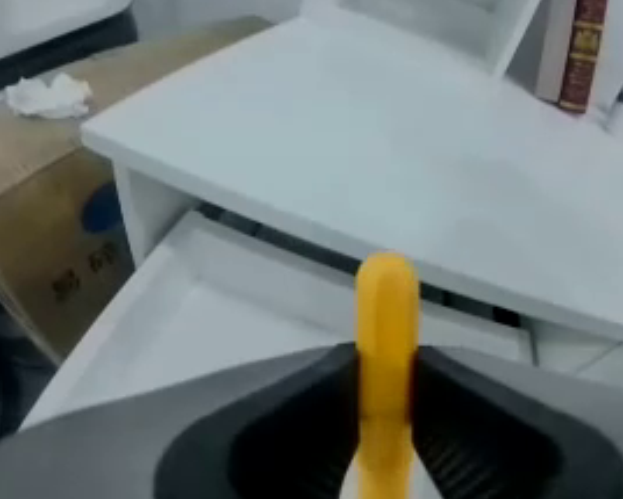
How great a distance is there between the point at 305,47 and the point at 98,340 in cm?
34.8

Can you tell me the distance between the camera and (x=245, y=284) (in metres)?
0.351

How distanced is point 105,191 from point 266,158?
0.251m

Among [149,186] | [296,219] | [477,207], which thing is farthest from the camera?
[149,186]

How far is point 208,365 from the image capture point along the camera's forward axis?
1.057ft

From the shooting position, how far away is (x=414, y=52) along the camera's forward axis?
0.440 meters

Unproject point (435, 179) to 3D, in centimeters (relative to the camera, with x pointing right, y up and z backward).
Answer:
(8.9, 4.9, -23.8)

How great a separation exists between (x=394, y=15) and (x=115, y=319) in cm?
66.2

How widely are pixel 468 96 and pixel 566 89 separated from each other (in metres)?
0.215

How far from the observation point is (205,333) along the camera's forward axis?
341 millimetres

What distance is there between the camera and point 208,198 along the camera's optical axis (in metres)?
0.200

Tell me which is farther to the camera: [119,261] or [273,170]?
[119,261]

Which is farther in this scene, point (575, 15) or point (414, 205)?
point (575, 15)

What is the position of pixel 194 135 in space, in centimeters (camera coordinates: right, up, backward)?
(-7.7, 7.0, -21.7)

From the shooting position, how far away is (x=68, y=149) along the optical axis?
0.308 metres

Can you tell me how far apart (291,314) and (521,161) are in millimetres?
274

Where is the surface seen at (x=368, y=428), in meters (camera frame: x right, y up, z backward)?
(0.017, -0.059, -0.111)

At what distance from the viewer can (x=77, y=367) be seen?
9.24 inches

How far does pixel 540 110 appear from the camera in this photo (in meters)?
0.415

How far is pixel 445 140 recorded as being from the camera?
0.282 metres

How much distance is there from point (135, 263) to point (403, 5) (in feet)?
2.083

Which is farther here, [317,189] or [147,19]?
[147,19]

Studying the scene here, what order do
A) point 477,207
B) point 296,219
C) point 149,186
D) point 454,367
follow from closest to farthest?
1. point 454,367
2. point 296,219
3. point 477,207
4. point 149,186
